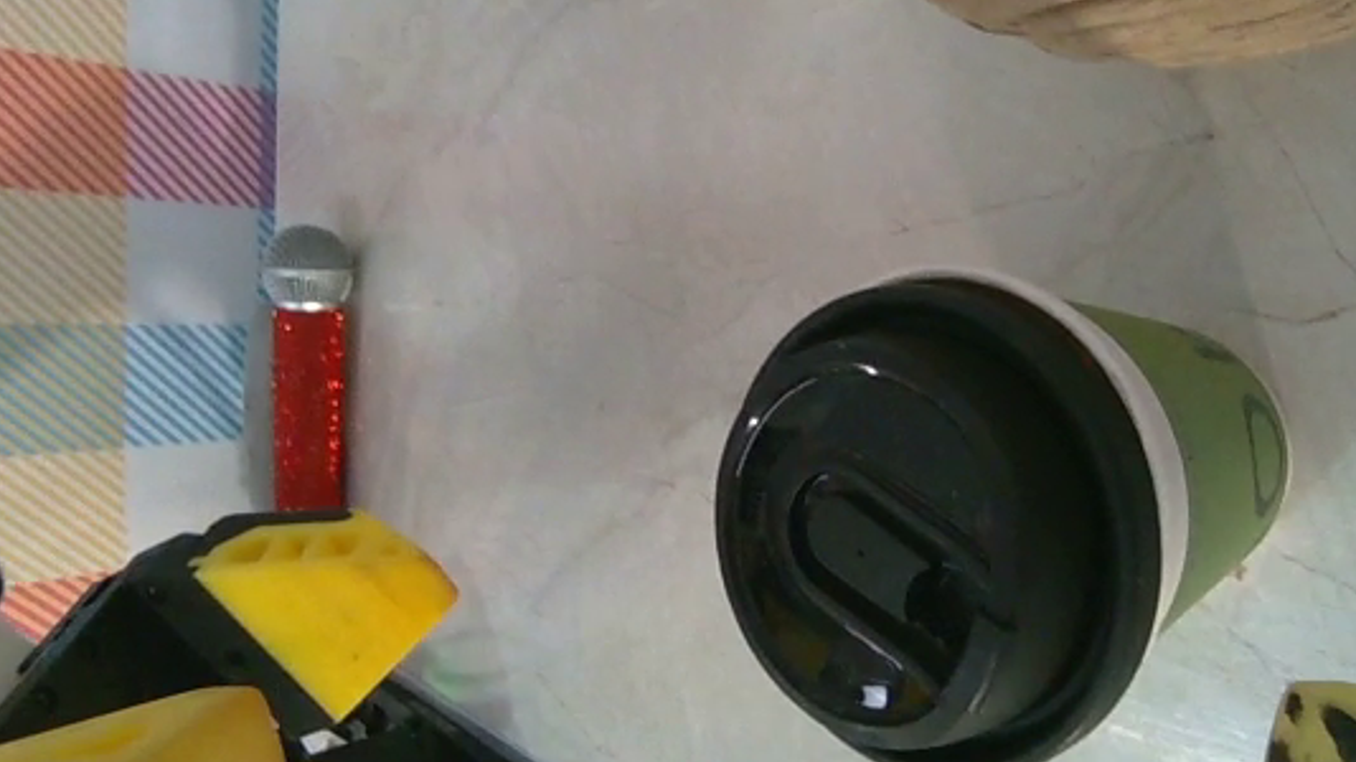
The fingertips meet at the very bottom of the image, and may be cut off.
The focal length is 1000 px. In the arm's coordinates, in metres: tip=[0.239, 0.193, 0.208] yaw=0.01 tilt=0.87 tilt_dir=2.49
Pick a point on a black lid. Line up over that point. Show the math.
Black lid: at (938, 542)
Going straight down, the gripper lands at: (1132, 598)
Error right in the image: about -0.024 m
Error up in the image: about 0.008 m
Image right, in the arm's axes = (cos(yaw), sin(yaw)) = (cos(0.01), sin(0.01)) = (1.000, 0.010)
Image up, in the arm's axes = (-sin(yaw), cos(yaw)) = (-0.010, 1.000)
Move = error right * image right + error up * image up = -0.024 * (1.000, 0.010) + 0.008 * (-0.010, 1.000) = (-0.024, 0.008) m
Target = tip + move = (0.239, 0.193) + (-0.024, 0.008) = (0.215, 0.201) m
Length of the move = sqrt((-0.024)^2 + 0.008^2) = 0.025 m
Lined up before moving (within 0.02 m)? 0.025 >= 0.02, so no
